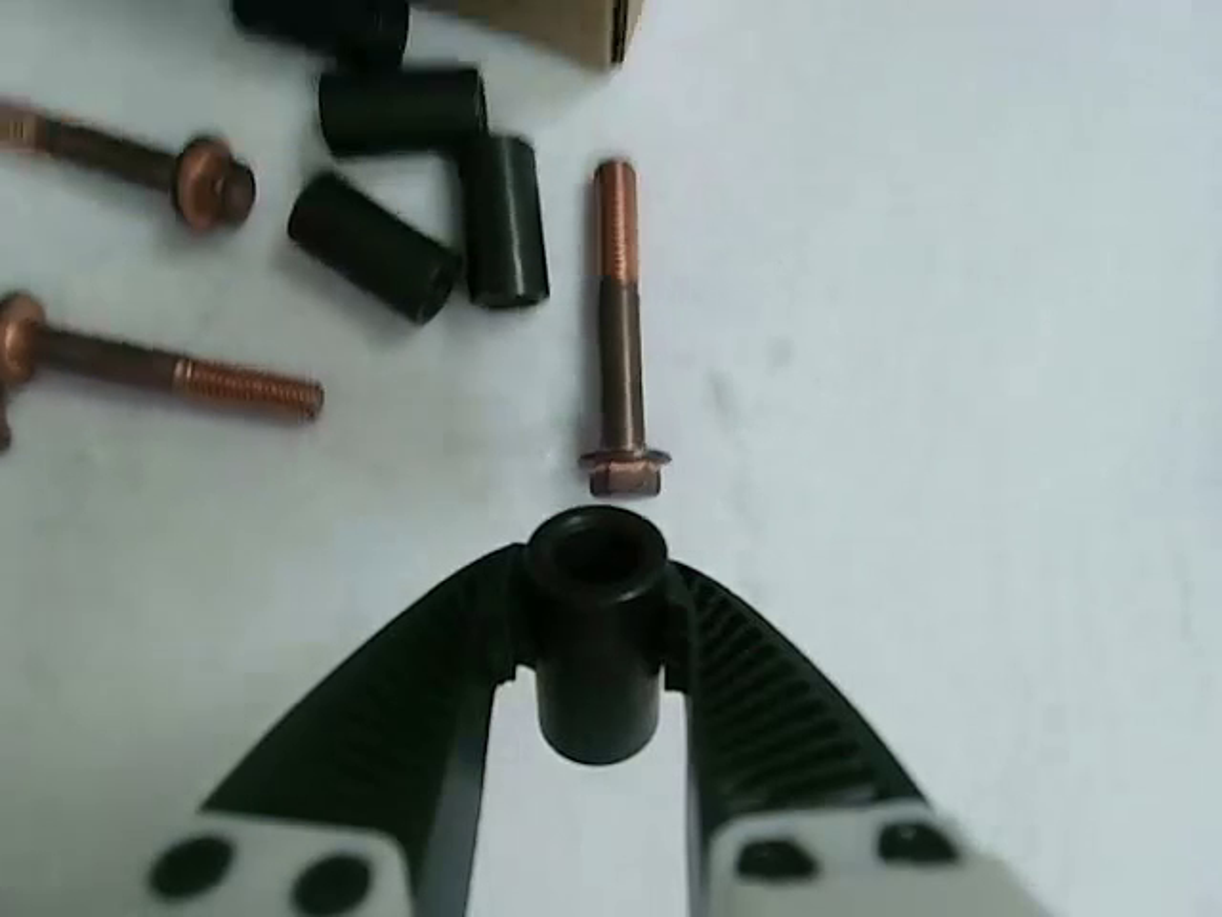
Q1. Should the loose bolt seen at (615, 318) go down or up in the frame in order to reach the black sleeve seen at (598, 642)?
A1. Down.

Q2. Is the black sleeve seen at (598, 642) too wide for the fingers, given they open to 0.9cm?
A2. Yes.

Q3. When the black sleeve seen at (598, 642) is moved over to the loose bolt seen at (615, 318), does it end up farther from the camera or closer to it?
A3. Farther.

